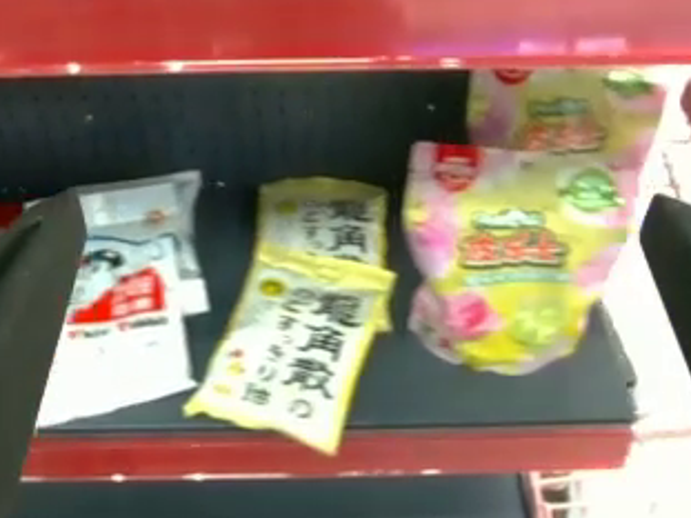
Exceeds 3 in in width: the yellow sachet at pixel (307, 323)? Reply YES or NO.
YES
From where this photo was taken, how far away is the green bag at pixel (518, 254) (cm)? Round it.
Around 57 cm
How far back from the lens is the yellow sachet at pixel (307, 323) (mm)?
Around 656 mm
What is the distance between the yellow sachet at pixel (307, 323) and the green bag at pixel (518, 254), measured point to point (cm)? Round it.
Around 19 cm
